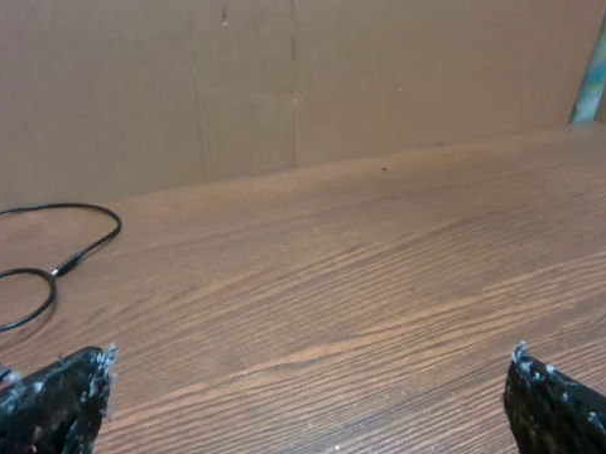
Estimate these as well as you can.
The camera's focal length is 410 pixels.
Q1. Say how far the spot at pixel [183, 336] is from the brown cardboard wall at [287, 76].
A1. Somewhere around 0.412 meters.

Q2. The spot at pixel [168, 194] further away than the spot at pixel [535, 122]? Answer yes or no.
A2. No

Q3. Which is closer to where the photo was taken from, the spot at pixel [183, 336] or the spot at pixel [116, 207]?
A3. The spot at pixel [183, 336] is closest.

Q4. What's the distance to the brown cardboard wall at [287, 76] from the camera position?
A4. Estimated at 0.602 meters.

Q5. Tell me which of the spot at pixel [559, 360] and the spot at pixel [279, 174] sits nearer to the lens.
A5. The spot at pixel [559, 360] is nearer the lens.

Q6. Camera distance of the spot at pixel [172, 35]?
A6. It's about 0.520 meters away.

